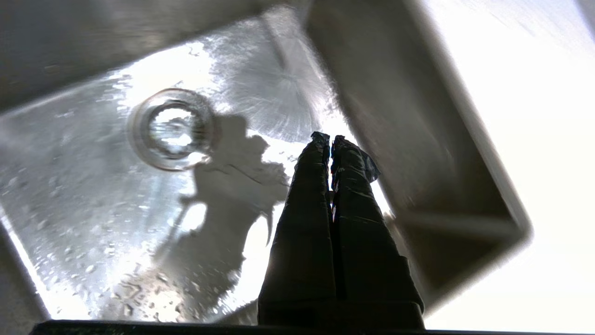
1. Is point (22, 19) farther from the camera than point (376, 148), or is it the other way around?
point (376, 148)
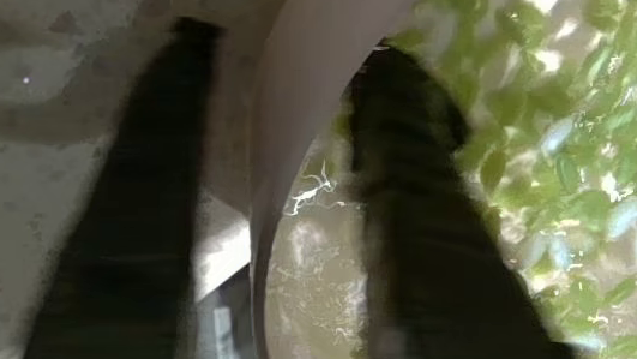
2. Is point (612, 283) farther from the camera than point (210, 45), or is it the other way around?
point (612, 283)
